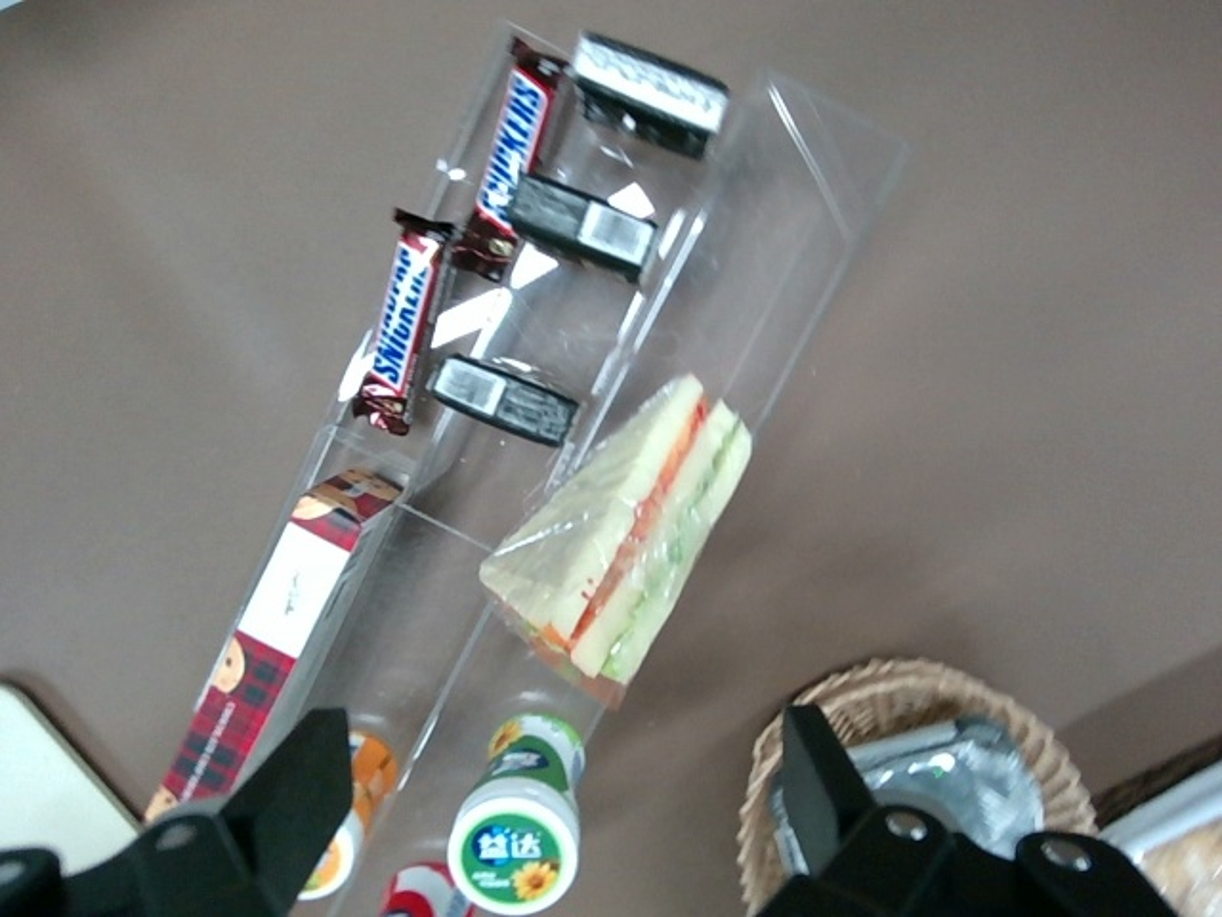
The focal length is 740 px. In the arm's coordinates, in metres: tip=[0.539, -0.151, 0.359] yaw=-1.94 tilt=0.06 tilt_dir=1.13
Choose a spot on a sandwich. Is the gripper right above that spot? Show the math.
Sandwich: pixel (592, 574)
Where the gripper would land: (615, 553)
Error right in the picture ≈ -0.008 m
Error up in the picture ≈ -0.005 m
Picture right, in the arm's axes = (cos(yaw), sin(yaw)) = (cos(-1.94), sin(-1.94)) = (-0.361, -0.933)
Picture up, in the arm's axes = (-sin(yaw), cos(yaw)) = (0.933, -0.361)
Move = error right * picture right + error up * picture up = -0.008 * (-0.361, -0.933) + (-0.005) * (0.933, -0.361) = (-0.002, 0.009) m
Goal = tip + move = (0.539, -0.151) + (-0.002, 0.009) = (0.537, -0.142) m
Length of the move = sqrt((-0.002)^2 + 0.009^2) = 0.009 m
Lined up (within 0.02 m)? 0.009 < 0.02, so yes
